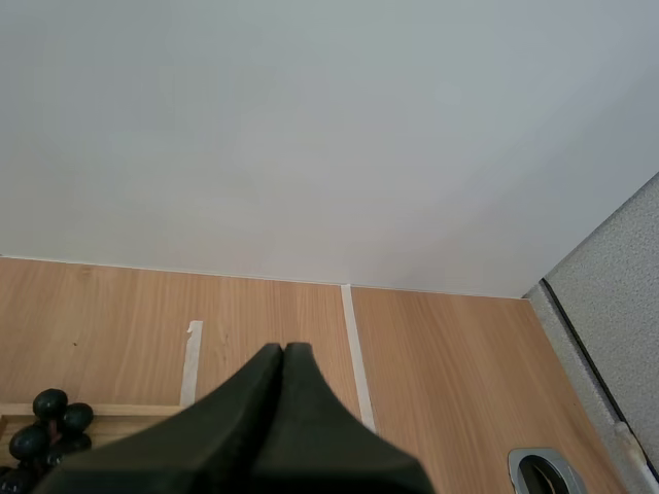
<question>whats closer to the camera the point at <405, 289> or the point at <540, 473></question>
<answer>The point at <540, 473>.</answer>
<question>Which of the two, the point at <532, 30> or the point at <313, 249>, is further from the camera?</question>
<answer>The point at <313, 249>.</answer>
<question>Need depth of the point at <202, 284> from the camera. Report lengths in centimeters.</question>
<answer>42.4 cm.</answer>
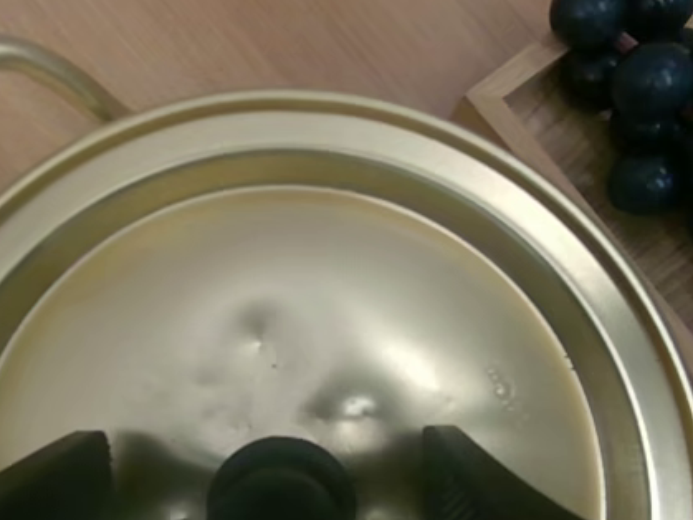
<question>whats closer to the camera the point at <15, 487> or the point at <212, 113></question>
<answer>The point at <15, 487>.</answer>
<question>Which of the two, the point at <103, 206> or the point at <569, 57>, is further from the camera?</question>
<answer>The point at <569, 57>.</answer>
<question>Need depth of the point at <361, 421> from the camera. Report lengths in centimeters.</question>
<answer>12.7 cm.</answer>
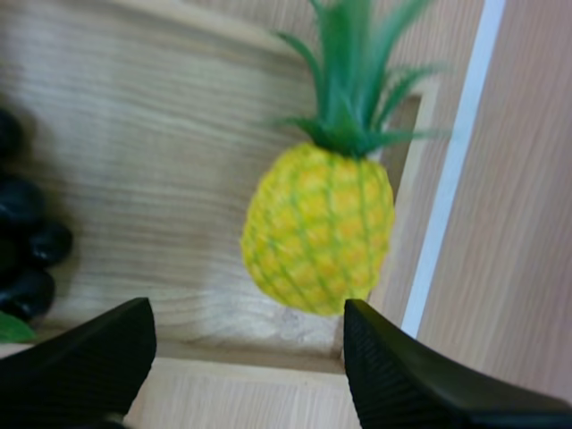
<question>Which of the two, the point at <315, 138> or the point at <438, 105>, is further from the camera?</question>
<answer>The point at <438, 105>.</answer>
<question>Need depth of the point at <260, 371> from the camera. Report lengths in centimeters.</question>
<answer>17.1 cm.</answer>
